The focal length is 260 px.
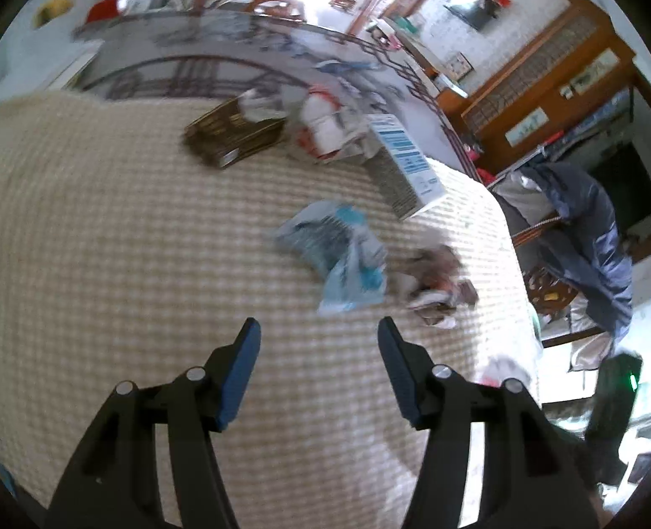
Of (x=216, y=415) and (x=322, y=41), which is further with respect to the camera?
(x=322, y=41)

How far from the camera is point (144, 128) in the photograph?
0.164 meters

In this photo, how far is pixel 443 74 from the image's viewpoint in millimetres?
1865

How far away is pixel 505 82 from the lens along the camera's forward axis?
4.863ft

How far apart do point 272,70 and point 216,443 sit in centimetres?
39.0

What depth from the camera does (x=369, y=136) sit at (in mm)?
215

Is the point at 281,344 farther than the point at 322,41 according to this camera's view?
No

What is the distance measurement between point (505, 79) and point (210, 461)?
2817 millimetres

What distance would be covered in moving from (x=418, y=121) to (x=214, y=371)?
0.428 m

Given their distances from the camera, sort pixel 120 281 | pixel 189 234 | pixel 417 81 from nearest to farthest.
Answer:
1. pixel 120 281
2. pixel 189 234
3. pixel 417 81

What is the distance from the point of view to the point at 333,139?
173mm

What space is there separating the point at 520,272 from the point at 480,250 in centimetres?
12.9

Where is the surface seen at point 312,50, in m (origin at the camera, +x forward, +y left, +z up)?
(0.320, 0.020, 0.354)

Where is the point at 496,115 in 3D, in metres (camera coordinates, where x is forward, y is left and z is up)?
(1.700, -1.585, 1.350)

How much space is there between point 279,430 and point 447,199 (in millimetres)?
310

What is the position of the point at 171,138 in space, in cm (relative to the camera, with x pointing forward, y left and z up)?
(17.4, 13.2, 10.8)

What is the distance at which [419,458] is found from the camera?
17.3 centimetres

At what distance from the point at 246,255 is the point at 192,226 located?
1.73 inches

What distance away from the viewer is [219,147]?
0.560ft

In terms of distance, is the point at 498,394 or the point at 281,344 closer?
the point at 498,394

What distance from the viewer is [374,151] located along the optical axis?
8.49 inches

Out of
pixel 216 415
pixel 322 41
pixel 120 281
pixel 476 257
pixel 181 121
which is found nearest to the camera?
pixel 216 415

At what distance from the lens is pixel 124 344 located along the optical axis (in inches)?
4.70
